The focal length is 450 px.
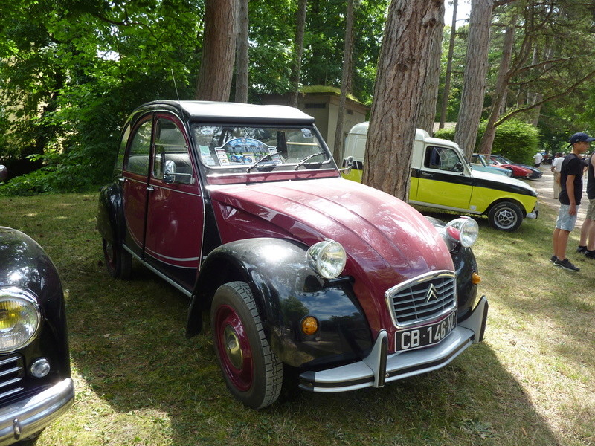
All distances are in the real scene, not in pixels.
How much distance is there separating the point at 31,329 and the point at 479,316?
2.75m

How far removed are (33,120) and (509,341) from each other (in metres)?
18.2

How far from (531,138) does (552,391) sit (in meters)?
27.7

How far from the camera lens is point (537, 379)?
11.9 ft

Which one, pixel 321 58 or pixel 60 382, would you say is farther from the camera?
pixel 321 58

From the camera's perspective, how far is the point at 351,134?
11312mm

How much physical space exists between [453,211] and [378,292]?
8.15 meters

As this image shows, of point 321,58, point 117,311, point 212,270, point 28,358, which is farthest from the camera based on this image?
point 321,58

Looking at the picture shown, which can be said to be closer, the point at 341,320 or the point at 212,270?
the point at 341,320

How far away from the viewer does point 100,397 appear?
10.0 ft

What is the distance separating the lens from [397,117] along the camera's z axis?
556 cm

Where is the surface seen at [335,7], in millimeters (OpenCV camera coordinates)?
(2338, -13403, 27969)

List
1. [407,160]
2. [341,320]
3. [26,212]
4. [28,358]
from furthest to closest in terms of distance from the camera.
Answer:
[26,212]
[407,160]
[341,320]
[28,358]

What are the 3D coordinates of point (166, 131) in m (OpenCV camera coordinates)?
(-1.23, -0.86, 4.22)

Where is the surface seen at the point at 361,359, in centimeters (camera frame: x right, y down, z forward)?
(38, 81, 267)

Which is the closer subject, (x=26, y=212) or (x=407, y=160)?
(x=407, y=160)

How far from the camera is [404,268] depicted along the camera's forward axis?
2.83 metres

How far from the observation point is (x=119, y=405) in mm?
2982

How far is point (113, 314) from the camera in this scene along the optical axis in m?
4.39

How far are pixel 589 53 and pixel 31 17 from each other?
59.7ft

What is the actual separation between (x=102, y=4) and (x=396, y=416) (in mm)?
9294

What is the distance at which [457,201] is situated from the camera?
32.9 ft

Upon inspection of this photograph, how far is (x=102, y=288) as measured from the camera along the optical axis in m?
5.03
